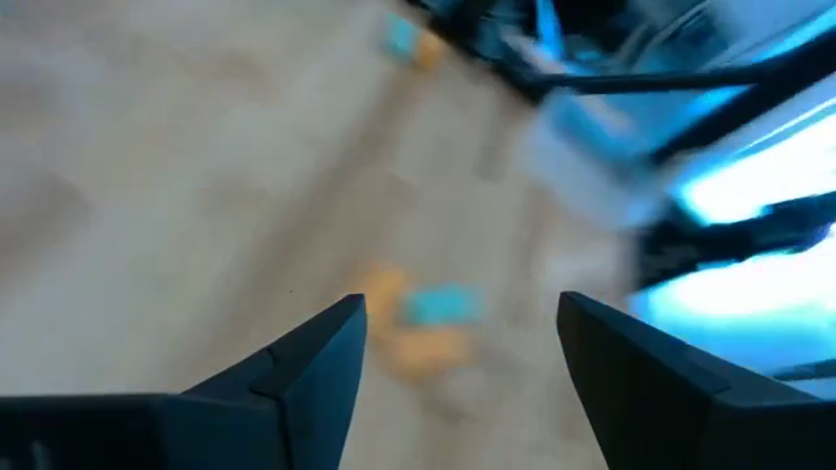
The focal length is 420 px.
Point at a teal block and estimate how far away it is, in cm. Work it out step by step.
Location: (442, 306)
Edge pixels: (440, 286), (443, 324)
Size in pixels = sqrt((443 - 440)**2 + (324 - 286)**2) = 38 px
True size ~ 3.3 cm
Distance from the camera = focal length * true size / size in pixels = 420 * 3.3 / 38 = 36.5 cm
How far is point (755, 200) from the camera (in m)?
0.64
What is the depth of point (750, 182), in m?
0.63
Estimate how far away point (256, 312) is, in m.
0.29
